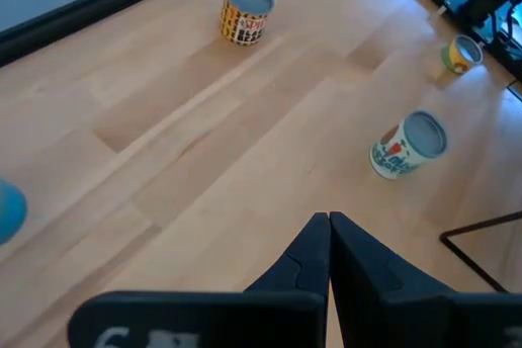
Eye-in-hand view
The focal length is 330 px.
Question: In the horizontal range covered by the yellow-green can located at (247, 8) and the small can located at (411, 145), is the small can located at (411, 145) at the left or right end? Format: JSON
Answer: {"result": "right"}

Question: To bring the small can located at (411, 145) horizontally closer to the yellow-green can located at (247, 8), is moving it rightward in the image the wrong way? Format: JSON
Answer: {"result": "yes"}

